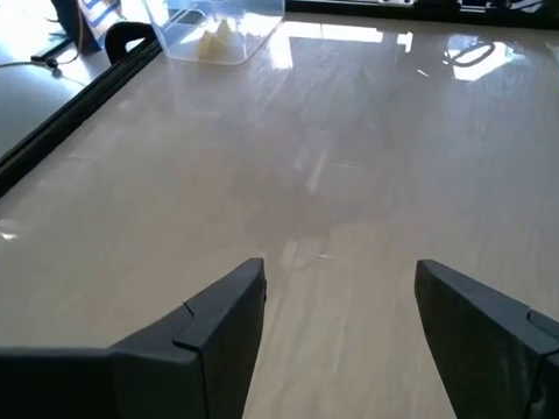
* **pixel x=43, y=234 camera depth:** 32 cm
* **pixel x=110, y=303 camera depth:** 27 cm
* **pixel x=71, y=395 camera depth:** 4 cm
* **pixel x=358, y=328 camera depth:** 24 cm
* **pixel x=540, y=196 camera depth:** 30 cm
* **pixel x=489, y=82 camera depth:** 42 cm
